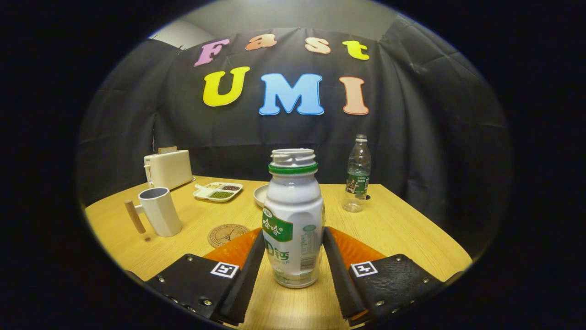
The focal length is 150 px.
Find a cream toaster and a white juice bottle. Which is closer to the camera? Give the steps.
Cream toaster: at (168, 168), depth ≈ 47.6 cm
White juice bottle: at (293, 220), depth ≈ 10.2 cm
Depths: 10.2 < 47.6
Closer to the camera: white juice bottle
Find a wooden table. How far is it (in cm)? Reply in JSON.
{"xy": [403, 228], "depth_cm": 25.3}
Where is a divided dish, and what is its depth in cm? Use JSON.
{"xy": [218, 191], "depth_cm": 45.4}
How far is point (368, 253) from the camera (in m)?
0.086
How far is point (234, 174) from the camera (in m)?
0.819
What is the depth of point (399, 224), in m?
0.272
